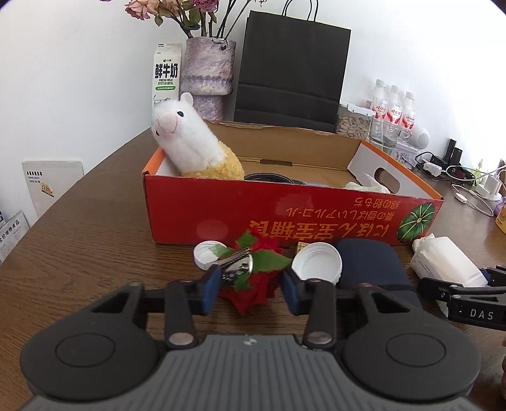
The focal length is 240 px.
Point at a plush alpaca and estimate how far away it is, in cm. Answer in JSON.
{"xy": [187, 142], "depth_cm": 20.2}
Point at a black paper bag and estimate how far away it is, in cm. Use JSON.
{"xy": [291, 70], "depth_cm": 48.8}
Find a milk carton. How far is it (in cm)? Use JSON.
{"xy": [166, 71], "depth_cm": 49.3}
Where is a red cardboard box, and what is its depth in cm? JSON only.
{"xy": [221, 215], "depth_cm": 19.5}
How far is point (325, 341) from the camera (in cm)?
5.8
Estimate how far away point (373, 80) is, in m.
0.572
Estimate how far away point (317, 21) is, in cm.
48.7
